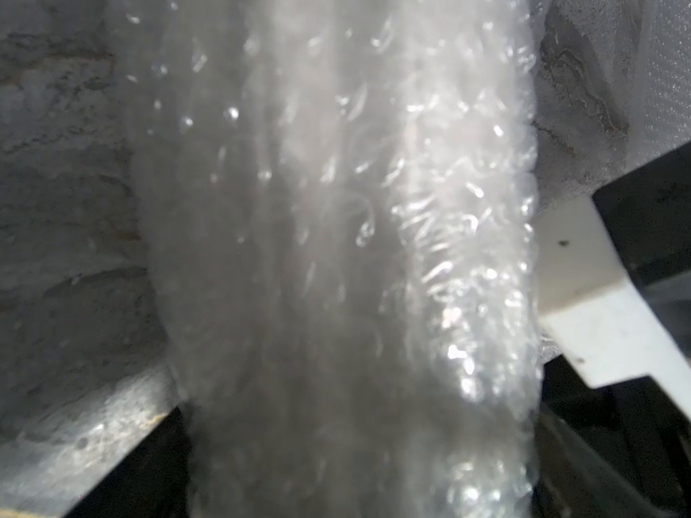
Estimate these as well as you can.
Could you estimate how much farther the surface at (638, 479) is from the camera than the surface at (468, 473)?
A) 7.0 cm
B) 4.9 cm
B) 4.9 cm

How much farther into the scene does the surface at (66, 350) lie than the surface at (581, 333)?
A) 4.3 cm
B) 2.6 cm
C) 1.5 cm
B) 2.6 cm

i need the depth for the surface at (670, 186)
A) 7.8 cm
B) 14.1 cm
A) 7.8 cm

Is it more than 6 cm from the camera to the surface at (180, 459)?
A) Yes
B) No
A) Yes

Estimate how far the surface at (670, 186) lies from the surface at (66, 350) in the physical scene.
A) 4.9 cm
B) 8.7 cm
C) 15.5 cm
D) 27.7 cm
C) 15.5 cm

